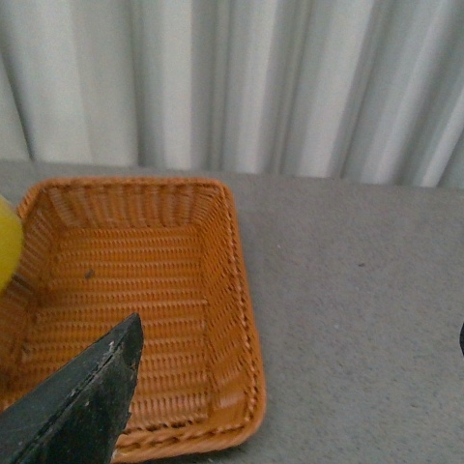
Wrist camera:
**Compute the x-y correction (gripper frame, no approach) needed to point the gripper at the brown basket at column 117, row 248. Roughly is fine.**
Left: 7 in, down: 7 in

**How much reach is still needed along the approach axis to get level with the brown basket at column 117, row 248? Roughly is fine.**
13 in

